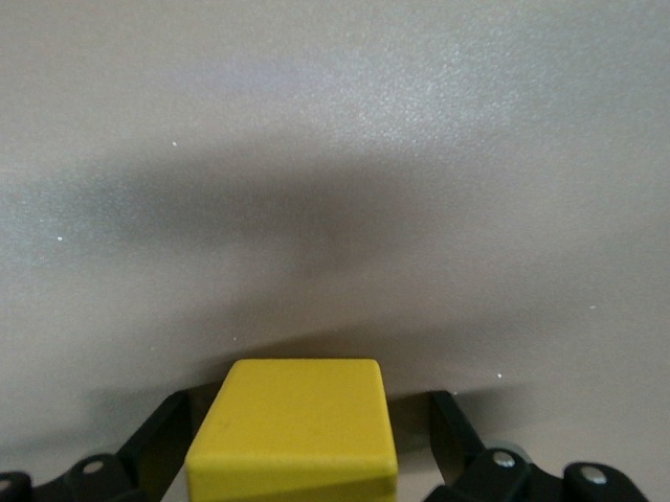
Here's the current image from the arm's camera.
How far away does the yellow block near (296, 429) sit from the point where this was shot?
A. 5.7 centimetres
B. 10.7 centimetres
B
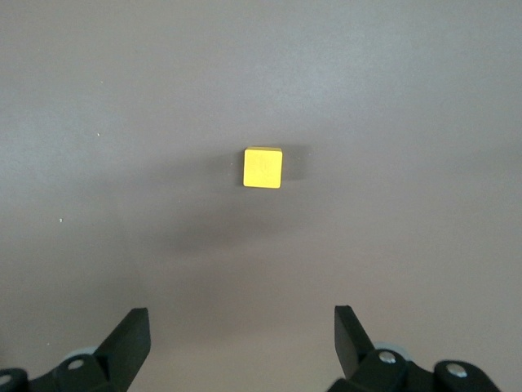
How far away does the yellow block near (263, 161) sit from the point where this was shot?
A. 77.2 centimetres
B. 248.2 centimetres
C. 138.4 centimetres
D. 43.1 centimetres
D
